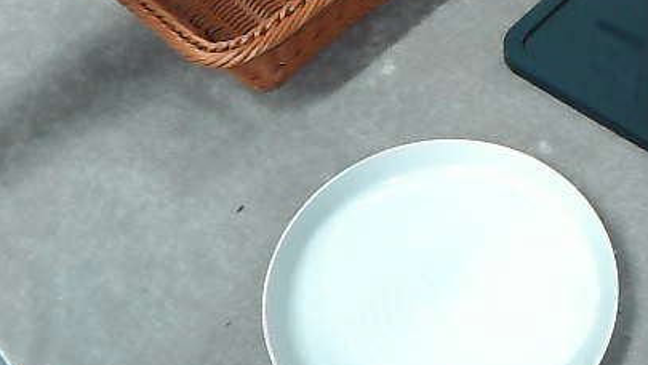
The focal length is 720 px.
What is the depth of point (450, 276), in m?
0.39
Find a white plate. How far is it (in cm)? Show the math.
Pixel: (452, 260)
Endpoints: (264, 332), (614, 262)
Span in the image = sqrt((614 - 264)^2 + (332 - 262)^2) = 357 px
Real span: about 18.3 cm
Distance from the camera = focal length * real span / span in the image = 720 * 18.3 / 357 = 36.9 cm
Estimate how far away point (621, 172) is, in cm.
41.4
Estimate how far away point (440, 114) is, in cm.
45.6
